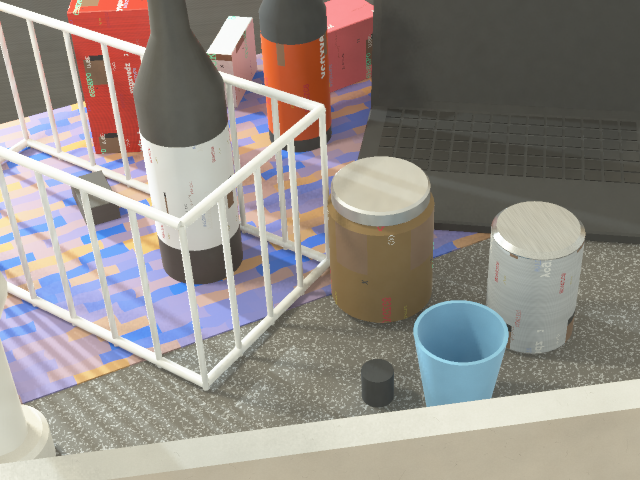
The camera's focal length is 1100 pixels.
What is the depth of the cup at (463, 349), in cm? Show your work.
True size ≈ 6.5 cm
Edge pixels: (418, 356), (506, 344)
Size in pixels = sqrt((506 - 418)^2 + (356 - 344)^2) = 89 px
Depth = focal length * true size / size in pixels = 1100 * 6.5 / 89 = 80.3 cm
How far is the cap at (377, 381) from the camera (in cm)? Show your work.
True size ≈ 3.8 cm
Edge pixels: (377, 359), (377, 407)
Size in pixels = 407 - 359 = 48 px
Depth = focal length * true size / size in pixels = 1100 * 3.8 / 48 = 87.1 cm
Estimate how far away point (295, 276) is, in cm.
100.7
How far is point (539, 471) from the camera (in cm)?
59.9
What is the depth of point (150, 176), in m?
0.95
